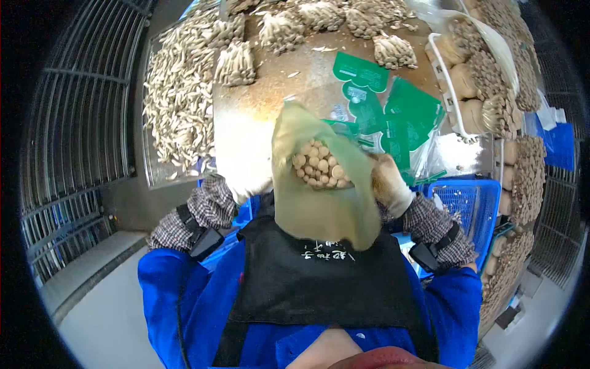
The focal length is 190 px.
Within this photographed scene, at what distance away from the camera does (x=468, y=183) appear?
780 millimetres

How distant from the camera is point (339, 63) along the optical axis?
1.790ft

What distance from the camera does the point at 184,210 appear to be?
11.54 inches

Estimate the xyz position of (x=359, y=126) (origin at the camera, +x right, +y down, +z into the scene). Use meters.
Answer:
(0.178, -0.188, 0.581)

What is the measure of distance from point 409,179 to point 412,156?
8.4 cm

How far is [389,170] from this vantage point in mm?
330

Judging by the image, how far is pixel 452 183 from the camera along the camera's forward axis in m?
0.797

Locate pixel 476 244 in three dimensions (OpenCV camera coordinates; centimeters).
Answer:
(106.7, 37.5, 76.1)

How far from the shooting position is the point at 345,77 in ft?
1.822

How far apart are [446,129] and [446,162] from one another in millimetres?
134

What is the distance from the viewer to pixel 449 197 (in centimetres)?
84.0

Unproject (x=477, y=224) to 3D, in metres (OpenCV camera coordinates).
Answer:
(1.042, 0.245, 0.756)

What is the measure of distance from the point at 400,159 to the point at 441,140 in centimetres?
20.8

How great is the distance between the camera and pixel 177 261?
0.228 metres

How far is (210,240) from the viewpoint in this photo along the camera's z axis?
0.288m
